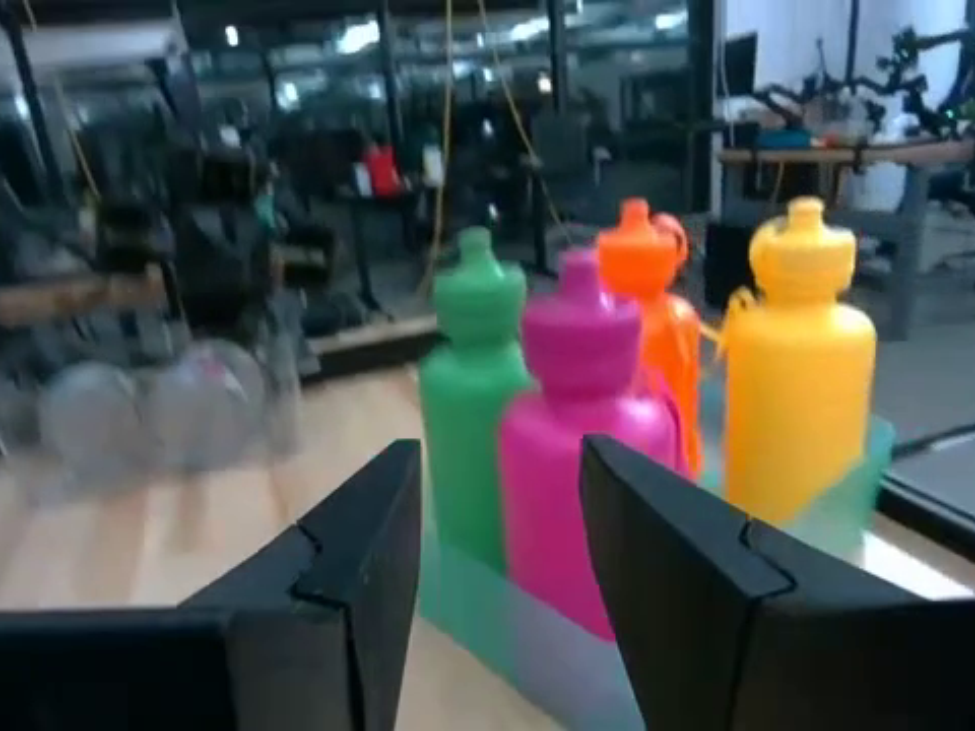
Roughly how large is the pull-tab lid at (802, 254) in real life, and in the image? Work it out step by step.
True size: about 5.2 cm
Edges: (802, 197), (802, 297)
Size in the image = 297 - 197 = 100 px
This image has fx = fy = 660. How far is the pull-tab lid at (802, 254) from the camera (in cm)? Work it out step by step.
Depth = focal length * true size / size in the image = 660 * 5.2 / 100 = 34.3 cm
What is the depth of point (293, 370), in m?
0.585
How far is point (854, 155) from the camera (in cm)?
280.1
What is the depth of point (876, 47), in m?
3.979
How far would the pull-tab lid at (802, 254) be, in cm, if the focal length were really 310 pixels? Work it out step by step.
Depth = focal length * true size / size in the image = 310 * 5.2 / 100 = 16.1 cm
